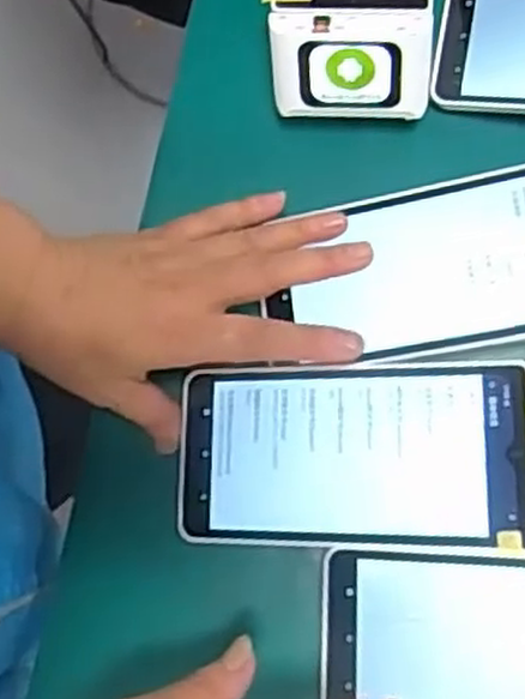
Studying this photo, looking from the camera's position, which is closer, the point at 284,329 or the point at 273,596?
the point at 284,329

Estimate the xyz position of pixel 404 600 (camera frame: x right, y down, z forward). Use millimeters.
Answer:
(65, 111, 422)

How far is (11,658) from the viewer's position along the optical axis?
0.473 metres

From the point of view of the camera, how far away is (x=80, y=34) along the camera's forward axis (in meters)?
1.243

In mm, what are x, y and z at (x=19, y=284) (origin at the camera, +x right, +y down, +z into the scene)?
(-100, -28, 381)

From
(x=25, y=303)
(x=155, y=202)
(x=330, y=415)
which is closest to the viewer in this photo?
(x=25, y=303)

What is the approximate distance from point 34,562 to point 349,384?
0.185 meters

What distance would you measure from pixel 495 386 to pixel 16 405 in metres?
0.259

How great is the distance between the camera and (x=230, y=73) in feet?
1.570

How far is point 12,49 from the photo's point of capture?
4.255 feet

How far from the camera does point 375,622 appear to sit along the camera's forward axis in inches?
16.75

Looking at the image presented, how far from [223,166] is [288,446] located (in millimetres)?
165

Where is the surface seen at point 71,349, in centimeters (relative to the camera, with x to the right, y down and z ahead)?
(-8.1, -0.1, 39.6)

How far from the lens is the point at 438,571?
416mm

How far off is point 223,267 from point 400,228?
3.46 inches

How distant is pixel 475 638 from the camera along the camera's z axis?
40.8 centimetres

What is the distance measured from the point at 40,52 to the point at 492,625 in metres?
1.120

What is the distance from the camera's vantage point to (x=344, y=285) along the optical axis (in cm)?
43.3

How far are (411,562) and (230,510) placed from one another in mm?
87

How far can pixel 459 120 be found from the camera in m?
0.449

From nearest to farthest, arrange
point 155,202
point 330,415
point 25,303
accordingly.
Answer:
point 25,303
point 330,415
point 155,202

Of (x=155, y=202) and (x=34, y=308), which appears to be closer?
(x=34, y=308)
